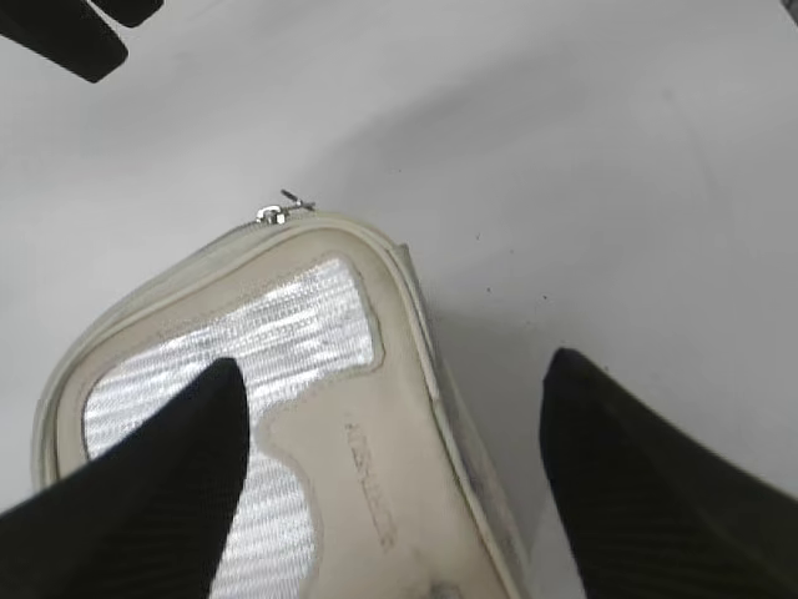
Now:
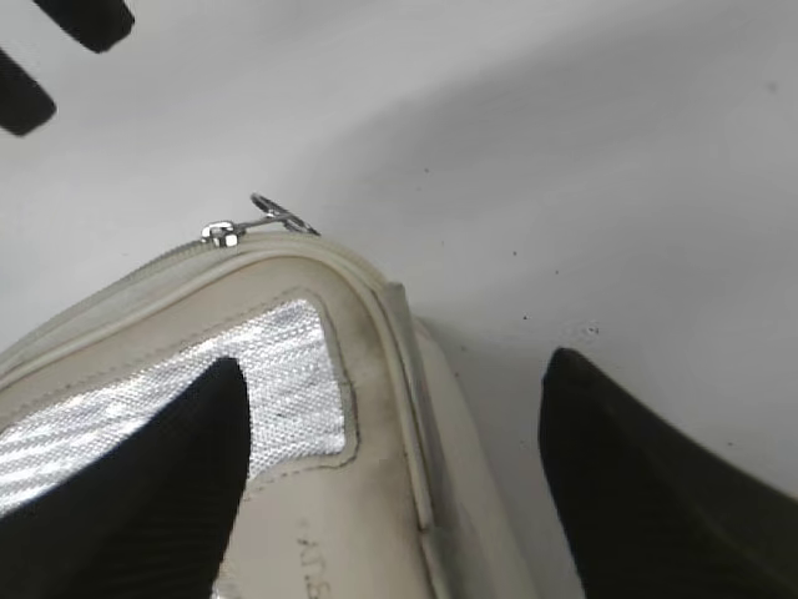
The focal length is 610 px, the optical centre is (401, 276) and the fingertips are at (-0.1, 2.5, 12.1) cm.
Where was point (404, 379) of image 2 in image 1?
[413, 307]
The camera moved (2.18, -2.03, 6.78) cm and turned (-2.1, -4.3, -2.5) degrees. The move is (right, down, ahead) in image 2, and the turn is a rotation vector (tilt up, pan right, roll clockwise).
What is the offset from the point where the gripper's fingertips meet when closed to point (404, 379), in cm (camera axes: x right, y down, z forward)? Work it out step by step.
Same point in image 1: (413, 307)
Lens distortion: small
Without the rotation = (413, 307) rotated by (2.1, 4.3, 2.5) degrees = (458, 286)
Parallax in y = 286 - 379 = -93 px
Pixels from centre = 286 - 276 = 10 px
Depth = (focal length · move down - pixels from centre · move ahead) / parallax = (610 · (-2.03) - 10 · 6.78) / (-93) = (-1238.3 - 67.8) / (-93) = -1306.1 / (-93) = 14.0 cm
Right of the camera = (x - centre x) · depth / focal length = (404 - 401) · 14.0 / 610 = 0.1 cm
Down from the camera = (y - centre y) · depth / focal length = (379 - 276) · 14.0 / 610 = 2.4 cm
Offset = (right, down, depth) - fingertips = (0.1, 2.4, 14.0) - (-0.1, 2.5, 12.1) = (0.2, -0.1, 1.9) cm
Between the fingers? no
